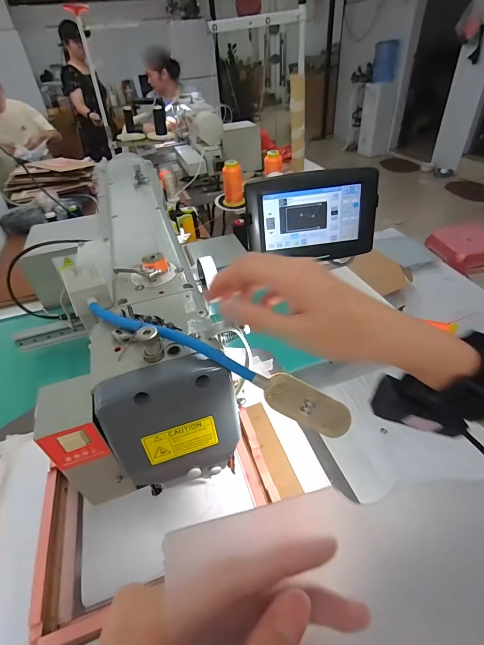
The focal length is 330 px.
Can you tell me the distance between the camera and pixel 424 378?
233 mm

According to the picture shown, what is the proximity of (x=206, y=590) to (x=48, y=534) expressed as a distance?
0.379 meters

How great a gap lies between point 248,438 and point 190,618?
0.354m

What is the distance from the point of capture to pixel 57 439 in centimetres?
25.0

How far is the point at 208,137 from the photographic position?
1.631 m

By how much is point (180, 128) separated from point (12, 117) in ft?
3.685

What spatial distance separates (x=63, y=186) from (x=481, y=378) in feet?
5.470

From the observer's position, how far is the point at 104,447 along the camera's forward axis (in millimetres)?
277

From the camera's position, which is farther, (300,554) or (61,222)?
(61,222)

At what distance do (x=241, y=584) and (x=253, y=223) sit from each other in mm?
484

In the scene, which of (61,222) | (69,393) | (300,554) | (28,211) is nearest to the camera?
(300,554)

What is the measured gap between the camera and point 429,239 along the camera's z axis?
1.752m

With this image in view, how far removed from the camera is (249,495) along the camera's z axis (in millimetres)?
433

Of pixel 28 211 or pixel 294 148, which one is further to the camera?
pixel 28 211

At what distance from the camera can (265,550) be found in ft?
0.455

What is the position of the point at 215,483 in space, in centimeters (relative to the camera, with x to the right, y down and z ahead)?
(-3.5, 21.5, 44.7)

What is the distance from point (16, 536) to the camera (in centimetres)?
41.4

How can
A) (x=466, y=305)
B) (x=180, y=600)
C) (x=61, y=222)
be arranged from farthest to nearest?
(x=466, y=305) → (x=61, y=222) → (x=180, y=600)

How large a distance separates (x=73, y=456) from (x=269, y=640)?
206 millimetres

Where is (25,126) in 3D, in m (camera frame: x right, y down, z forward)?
(-1.440, -1.305, 2.224)

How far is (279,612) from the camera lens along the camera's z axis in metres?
0.127

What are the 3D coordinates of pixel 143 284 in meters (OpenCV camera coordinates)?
(-0.107, -0.042, 0.366)

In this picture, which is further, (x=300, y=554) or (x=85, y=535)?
(x=85, y=535)
